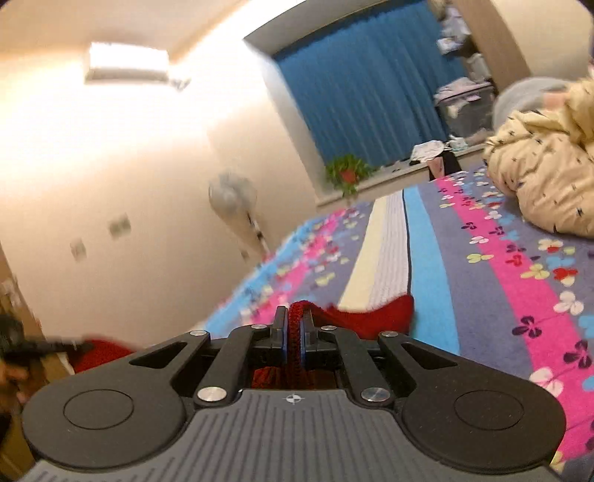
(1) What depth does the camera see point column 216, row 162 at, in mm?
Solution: It's roughly 2635 millimeters from the lens.
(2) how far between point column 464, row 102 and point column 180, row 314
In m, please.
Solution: I get 2.760 meters.
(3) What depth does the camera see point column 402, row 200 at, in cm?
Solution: It's about 149.5 centimeters away.
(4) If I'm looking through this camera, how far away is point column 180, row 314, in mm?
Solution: The depth is 1881 millimeters.
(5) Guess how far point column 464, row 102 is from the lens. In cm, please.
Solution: It's about 170.1 centimeters away.
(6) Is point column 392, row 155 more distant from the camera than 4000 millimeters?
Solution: No
